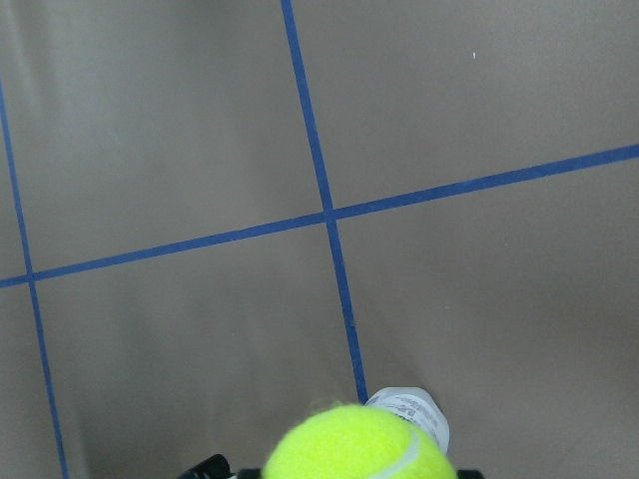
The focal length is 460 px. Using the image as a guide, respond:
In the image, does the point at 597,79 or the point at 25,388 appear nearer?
the point at 597,79

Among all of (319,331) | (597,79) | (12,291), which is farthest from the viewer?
(12,291)

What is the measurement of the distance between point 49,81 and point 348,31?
14.88 inches

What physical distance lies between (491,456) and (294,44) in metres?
0.422

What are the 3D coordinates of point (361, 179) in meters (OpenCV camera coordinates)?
(0.039, -0.055, 0.430)

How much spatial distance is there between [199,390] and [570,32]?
49.4 centimetres

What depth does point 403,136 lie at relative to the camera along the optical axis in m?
0.414

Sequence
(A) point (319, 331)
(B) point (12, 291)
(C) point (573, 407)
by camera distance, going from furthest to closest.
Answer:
1. (B) point (12, 291)
2. (A) point (319, 331)
3. (C) point (573, 407)

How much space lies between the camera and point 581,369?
0.377 meters

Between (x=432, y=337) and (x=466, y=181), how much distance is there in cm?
14.3

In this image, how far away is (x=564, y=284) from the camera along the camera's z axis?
0.376m

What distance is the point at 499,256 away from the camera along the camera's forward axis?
0.391m

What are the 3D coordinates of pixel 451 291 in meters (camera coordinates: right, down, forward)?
(0.117, 0.048, 0.407)

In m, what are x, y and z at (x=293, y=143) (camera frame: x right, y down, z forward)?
(-0.026, -0.093, 0.451)

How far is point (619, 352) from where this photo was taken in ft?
1.202

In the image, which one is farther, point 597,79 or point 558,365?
point 558,365

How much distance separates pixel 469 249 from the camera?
39.9 centimetres

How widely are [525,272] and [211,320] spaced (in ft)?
1.042

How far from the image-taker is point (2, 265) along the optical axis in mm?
602

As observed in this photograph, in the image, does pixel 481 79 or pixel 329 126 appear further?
pixel 329 126

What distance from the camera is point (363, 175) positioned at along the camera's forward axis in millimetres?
429

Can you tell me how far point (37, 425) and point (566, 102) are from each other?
711mm

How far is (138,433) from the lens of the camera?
54.8cm
